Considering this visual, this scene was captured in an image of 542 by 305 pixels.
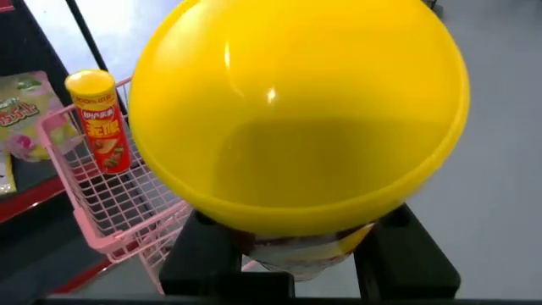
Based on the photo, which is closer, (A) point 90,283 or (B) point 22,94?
(B) point 22,94

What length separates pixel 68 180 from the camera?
1.502ft

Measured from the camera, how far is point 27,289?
2.841 ft

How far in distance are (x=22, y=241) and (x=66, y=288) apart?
22.1 cm

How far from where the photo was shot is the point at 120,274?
0.994 metres

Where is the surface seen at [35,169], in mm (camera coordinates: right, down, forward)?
(-565, 33, 672)

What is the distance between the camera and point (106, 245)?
1.254 feet

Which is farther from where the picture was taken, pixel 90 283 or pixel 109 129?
pixel 90 283

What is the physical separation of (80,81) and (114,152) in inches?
5.91

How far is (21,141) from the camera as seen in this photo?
64.0 cm

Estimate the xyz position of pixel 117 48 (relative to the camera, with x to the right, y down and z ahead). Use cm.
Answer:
(-96.0, -67.8, 175.0)

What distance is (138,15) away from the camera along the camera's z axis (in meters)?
1.937

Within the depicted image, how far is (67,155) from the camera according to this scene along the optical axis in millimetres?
706

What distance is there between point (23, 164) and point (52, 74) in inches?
10.73

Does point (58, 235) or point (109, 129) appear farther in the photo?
point (58, 235)

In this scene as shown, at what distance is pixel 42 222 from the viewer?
965 millimetres

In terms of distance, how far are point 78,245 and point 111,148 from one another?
0.621 m

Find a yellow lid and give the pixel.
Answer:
[296, 110]
